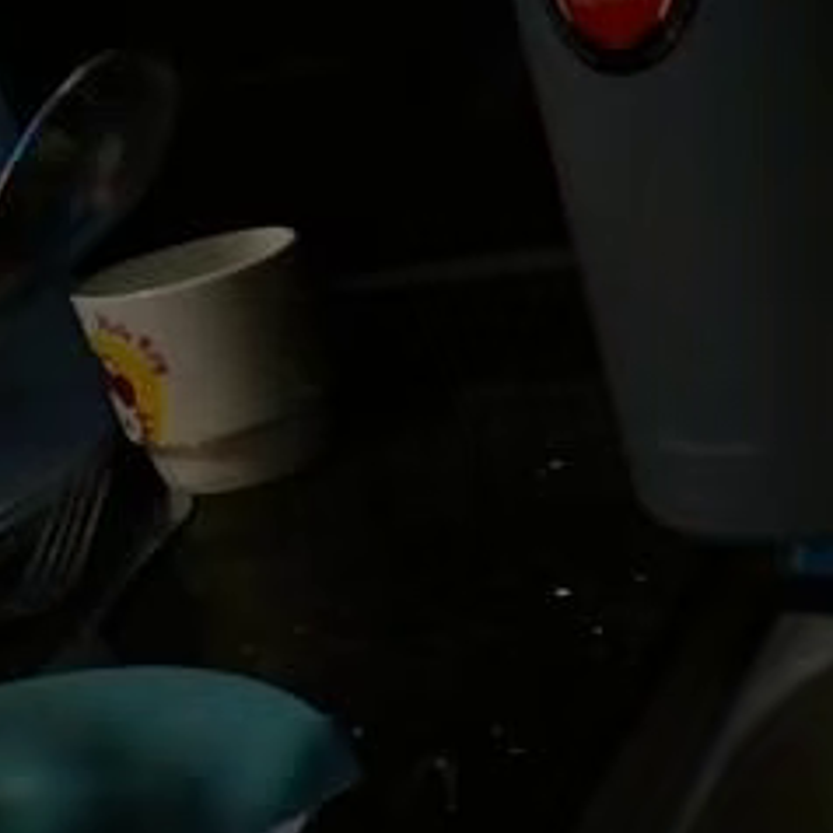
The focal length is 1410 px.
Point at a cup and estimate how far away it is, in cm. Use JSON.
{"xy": [197, 327], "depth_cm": 50.2}
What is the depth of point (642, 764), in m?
0.349
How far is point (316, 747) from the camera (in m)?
0.324
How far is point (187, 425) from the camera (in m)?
0.517
